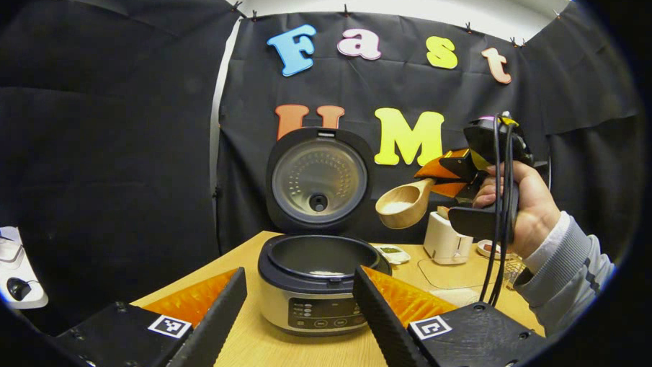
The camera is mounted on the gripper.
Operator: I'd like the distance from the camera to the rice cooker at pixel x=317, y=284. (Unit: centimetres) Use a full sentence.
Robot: In this image, the depth of the rice cooker at pixel x=317, y=284 is roughly 26.9 cm.
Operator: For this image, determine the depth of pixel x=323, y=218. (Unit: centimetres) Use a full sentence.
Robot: Pixel x=323, y=218 appears at a camera distance of 45.7 cm.
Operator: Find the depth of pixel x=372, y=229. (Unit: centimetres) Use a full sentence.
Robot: In camera coordinates, pixel x=372, y=229 has a depth of 93.5 cm.
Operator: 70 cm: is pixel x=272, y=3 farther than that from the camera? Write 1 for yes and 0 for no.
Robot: 1
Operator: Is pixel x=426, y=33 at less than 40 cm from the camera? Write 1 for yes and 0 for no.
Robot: 0
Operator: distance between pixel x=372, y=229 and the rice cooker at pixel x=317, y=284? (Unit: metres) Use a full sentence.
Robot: The 3D distance between pixel x=372, y=229 and the rice cooker at pixel x=317, y=284 comes to 0.702 m.
